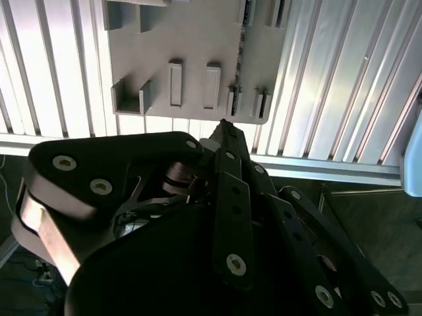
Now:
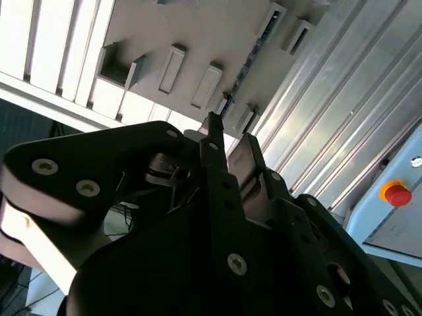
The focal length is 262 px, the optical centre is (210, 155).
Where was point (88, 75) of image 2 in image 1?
[109, 115]
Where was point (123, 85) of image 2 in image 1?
[139, 113]
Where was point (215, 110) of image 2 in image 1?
[226, 105]
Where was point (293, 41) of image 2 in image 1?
[275, 14]
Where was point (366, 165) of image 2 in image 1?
[405, 102]
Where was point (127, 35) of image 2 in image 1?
[129, 69]
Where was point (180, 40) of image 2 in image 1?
[174, 55]
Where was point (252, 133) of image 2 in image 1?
[271, 111]
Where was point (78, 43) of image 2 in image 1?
[94, 92]
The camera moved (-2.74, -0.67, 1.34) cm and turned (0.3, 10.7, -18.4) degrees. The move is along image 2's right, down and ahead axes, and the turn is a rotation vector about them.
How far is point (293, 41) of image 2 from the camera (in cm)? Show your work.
Match in image 1: (275, 14)
Lens distortion: small
Without the rotation = (275, 14) rotated by (-0.3, -10.7, 18.4) degrees = (264, 41)
Parallax in x = 264 - 293 = -29 px
Pixels from centre = 264 - 210 = 54 px
Depth = (focal length · move right - pixels from centre · move ahead) / parallax = (262 · (-2.74) - 54 · 1.34) / (-29) = (-717.88 - 72.36) / (-29) = -790.24 / (-29) = 27.2 cm
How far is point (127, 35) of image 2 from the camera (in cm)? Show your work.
Match in image 1: (129, 69)
Lens distortion: small
Without the rotation = (129, 69) rotated by (-0.3, -10.7, 18.4) degrees = (107, 34)
Parallax in x = 107 - 127 = -20 px
Pixels from centre = 107 - 210 = -103 px
Depth = (focal length · move right - pixels from centre · move ahead) / parallax = (262 · (-2.74) - (-103) · 1.34) / (-20) = (-717.88 - (-138.02)) / (-20) = -579.86 / (-20) = 29.0 cm
